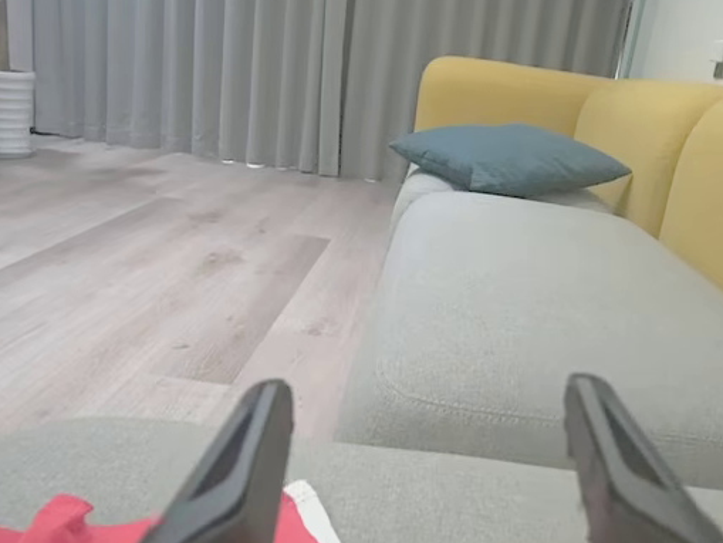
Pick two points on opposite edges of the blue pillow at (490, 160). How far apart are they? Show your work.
True size ≈ 54.3 cm
Edges: (409, 160), (617, 160)
Apparent size = 617 − 409 = 208 px
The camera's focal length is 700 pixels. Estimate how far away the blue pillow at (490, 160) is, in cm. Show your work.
Depth = focal length × true size ÷ apparent size = 700 × 54.3 ÷ 208 = 182.7 cm
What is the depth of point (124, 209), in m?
2.452
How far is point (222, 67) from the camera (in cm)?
356.8
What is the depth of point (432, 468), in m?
0.470
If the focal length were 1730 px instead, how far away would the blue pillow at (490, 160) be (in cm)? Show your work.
Depth = focal length × true size ÷ apparent size = 1730 × 54.3 ÷ 208 = 451.6 cm
